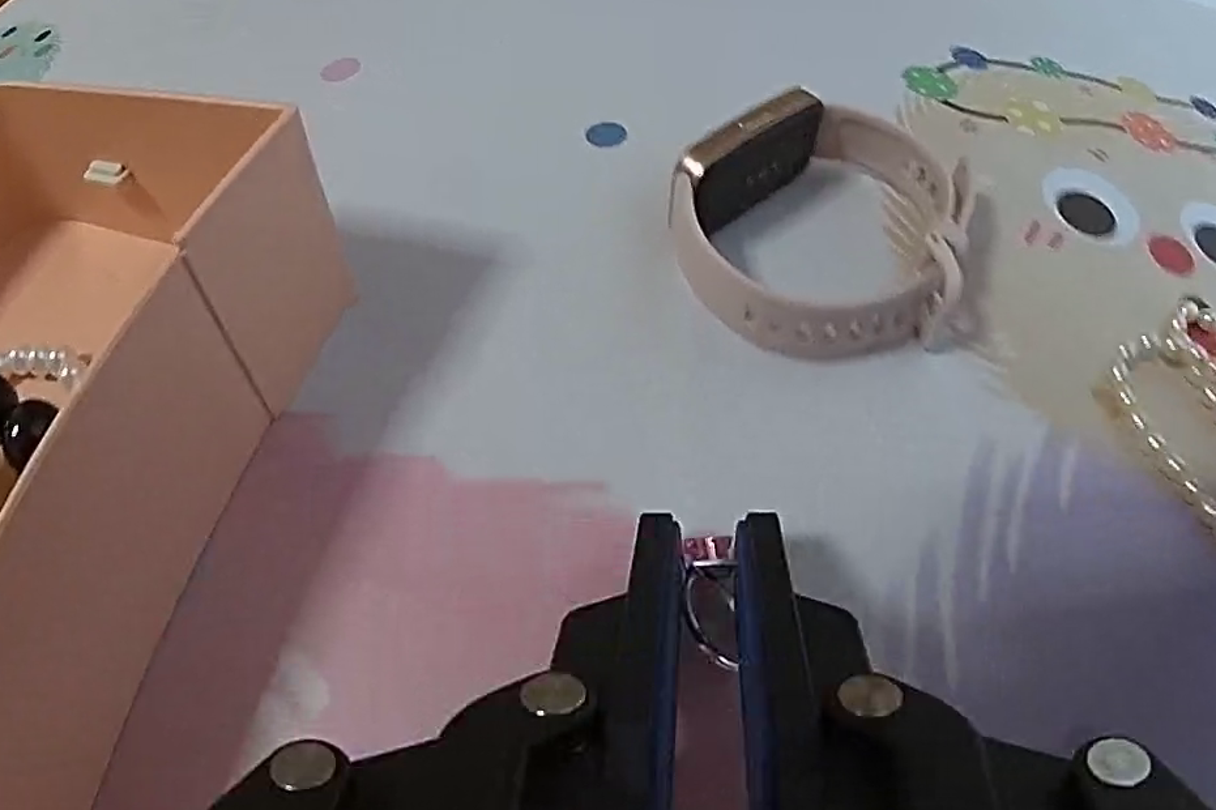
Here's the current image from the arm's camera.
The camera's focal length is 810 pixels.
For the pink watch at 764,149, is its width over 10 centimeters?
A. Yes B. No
B. No

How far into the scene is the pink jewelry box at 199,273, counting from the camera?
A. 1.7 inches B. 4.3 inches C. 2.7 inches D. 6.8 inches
B. 4.3 inches

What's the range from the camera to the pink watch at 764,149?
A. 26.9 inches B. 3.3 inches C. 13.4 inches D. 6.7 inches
D. 6.7 inches

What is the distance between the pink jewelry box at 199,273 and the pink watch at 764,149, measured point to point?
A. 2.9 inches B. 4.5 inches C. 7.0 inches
B. 4.5 inches

